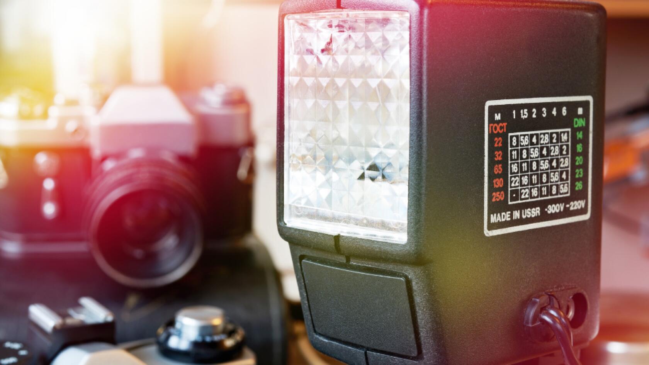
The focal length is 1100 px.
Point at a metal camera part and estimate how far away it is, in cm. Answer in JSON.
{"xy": [68, 327], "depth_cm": 32.3}
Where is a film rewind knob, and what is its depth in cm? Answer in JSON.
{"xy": [200, 336], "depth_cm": 33.4}
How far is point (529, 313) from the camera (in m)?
0.26
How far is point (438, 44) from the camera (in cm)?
24.2
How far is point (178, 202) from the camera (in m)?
0.43
